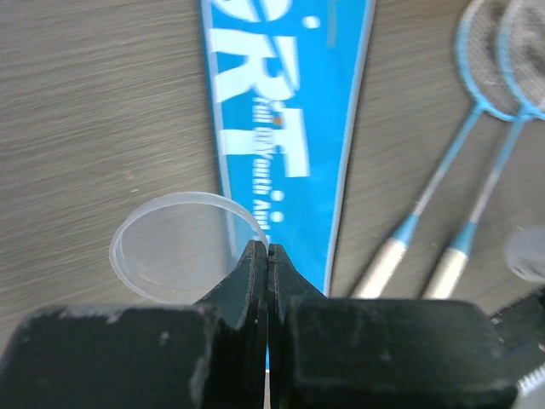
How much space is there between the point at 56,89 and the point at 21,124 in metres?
0.05

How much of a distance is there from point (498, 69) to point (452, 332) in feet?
1.98

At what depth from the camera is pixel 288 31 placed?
1.312 feet

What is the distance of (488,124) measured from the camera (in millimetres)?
495

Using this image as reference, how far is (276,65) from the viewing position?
0.39 meters

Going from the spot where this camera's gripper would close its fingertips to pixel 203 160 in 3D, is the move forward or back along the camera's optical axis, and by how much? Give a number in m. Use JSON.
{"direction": "forward", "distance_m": 0.230}

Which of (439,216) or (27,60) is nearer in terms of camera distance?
(27,60)

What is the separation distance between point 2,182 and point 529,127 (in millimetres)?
702

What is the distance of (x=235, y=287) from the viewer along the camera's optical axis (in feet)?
0.30

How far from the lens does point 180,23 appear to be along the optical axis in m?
0.38

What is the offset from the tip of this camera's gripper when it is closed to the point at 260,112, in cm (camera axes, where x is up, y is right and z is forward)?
(12.5, -1.2, 23.1)

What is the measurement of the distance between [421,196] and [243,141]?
25.8cm

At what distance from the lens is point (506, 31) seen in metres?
0.50

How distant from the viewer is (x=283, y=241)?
1.242ft

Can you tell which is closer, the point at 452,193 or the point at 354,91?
the point at 354,91

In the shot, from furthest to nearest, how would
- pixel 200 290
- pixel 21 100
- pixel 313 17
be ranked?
pixel 313 17, pixel 21 100, pixel 200 290

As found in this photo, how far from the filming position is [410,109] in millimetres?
459

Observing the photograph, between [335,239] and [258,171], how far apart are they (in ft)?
0.43

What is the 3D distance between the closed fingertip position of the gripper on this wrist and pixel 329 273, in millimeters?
260

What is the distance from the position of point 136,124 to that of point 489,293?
0.52 meters

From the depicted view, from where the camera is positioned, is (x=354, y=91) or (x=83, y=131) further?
(x=354, y=91)

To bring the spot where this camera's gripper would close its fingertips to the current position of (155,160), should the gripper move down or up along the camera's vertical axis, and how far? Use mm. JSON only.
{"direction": "up", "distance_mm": 68}

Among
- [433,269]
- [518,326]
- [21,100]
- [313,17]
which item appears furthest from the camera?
[518,326]

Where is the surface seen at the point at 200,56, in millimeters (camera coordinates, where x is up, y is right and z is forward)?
(173, -84, 384)

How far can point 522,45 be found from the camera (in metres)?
0.51

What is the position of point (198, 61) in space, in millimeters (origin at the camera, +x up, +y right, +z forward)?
(166, -86, 383)

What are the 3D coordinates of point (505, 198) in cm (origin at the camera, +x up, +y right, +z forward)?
(1.2, 34.9, 49.8)
